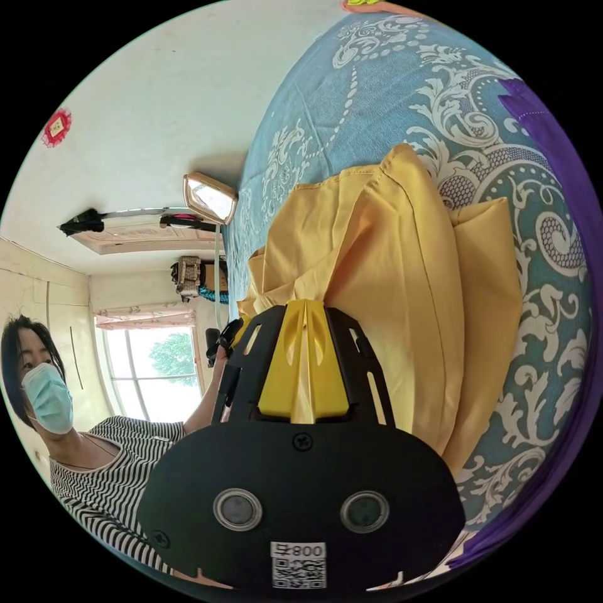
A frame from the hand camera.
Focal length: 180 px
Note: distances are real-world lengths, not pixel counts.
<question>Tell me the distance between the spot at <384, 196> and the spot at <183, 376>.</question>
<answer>436 cm</answer>
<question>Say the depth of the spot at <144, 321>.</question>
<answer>262 cm</answer>
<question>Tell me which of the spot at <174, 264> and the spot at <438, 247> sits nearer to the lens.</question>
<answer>The spot at <438, 247></answer>
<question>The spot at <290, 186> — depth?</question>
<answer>31 cm</answer>
